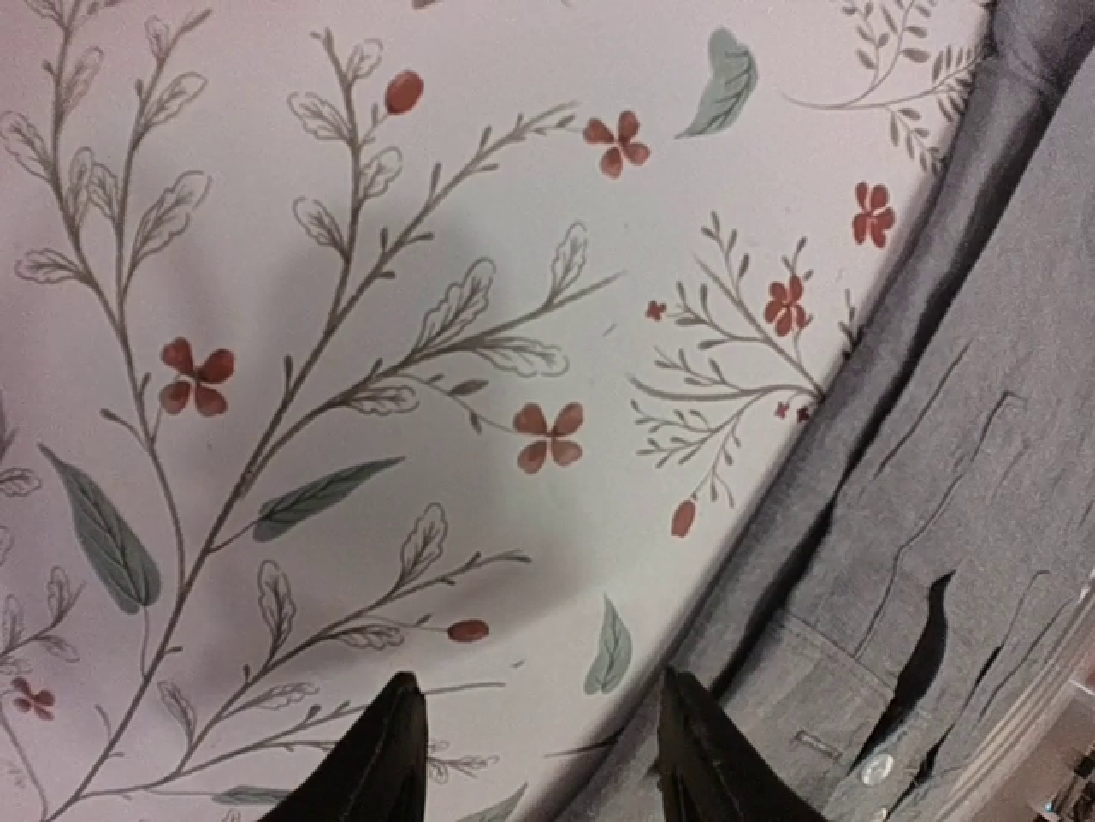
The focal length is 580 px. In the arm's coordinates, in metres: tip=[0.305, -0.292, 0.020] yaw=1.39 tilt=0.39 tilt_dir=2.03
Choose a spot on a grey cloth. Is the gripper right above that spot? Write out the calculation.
Grey cloth: pixel (914, 557)
Going straight down, the gripper lands at: (514, 639)
Gap right in the picture ~ 0.113 m
Gap up in the picture ~ -0.002 m
Picture right, in the arm's axes = (cos(yaw), sin(yaw)) = (cos(1.39), sin(1.39)) = (0.180, 0.984)
Picture up, in the arm's axes = (-sin(yaw), cos(yaw)) = (-0.984, 0.180)
Move = gap right * picture right + gap up * picture up = 0.113 * (0.180, 0.984) + (-0.002) * (-0.984, 0.180) = (0.022, 0.111) m
Target = tip + move = (0.305, -0.292) + (0.022, 0.111) = (0.327, -0.181) m
Distance to move = sqrt(0.022**2 + 0.111**2) = 0.113 m
Lined up (within 0.02 m)? 0.113 >= 0.02, so no
